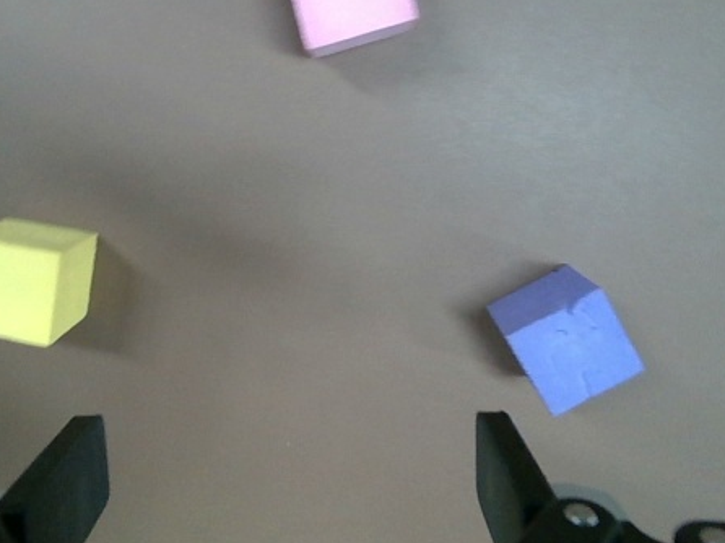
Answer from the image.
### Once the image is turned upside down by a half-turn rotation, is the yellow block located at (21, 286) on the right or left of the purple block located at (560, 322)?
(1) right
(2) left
(1)

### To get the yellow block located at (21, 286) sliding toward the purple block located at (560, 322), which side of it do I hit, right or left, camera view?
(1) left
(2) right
(1)

